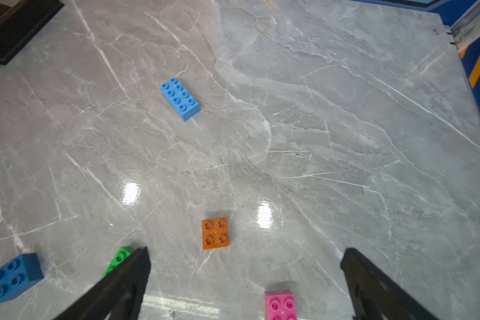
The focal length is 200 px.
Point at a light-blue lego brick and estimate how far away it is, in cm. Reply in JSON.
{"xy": [185, 105], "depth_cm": 31.0}
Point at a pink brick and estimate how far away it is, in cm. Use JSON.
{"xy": [280, 300], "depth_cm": 22.5}
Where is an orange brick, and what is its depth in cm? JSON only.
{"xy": [215, 227], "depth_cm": 24.9}
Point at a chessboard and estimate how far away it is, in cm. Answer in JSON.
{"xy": [13, 4], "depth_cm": 34.1}
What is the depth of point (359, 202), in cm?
29.0
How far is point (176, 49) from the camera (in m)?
0.375
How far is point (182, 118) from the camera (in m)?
0.313
